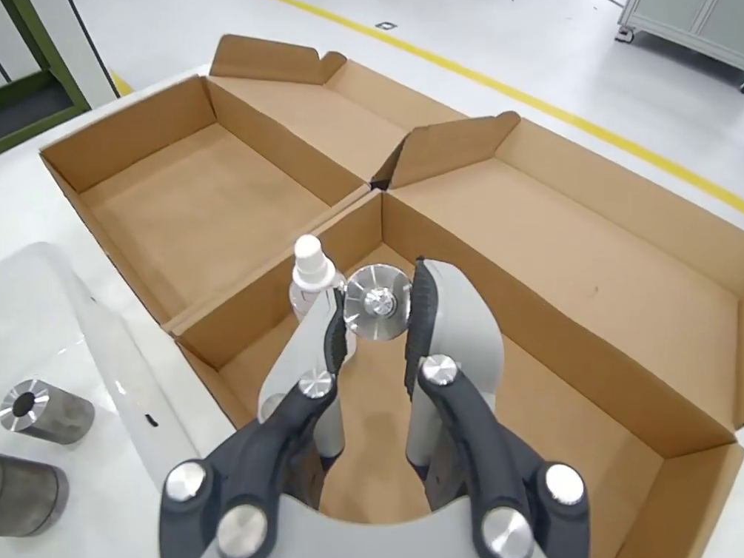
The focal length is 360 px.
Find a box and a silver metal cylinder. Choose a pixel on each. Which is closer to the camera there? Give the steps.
Box: at (197, 183), depth ≈ 42.7 cm
Silver metal cylinder: at (35, 408), depth ≈ 23.7 cm
Depths: 23.7 < 42.7
Closer to the camera: silver metal cylinder
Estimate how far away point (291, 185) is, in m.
0.421
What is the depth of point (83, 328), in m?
0.219
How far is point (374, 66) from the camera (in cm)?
188.9
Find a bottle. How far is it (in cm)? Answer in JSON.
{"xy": [315, 272], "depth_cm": 20.3}
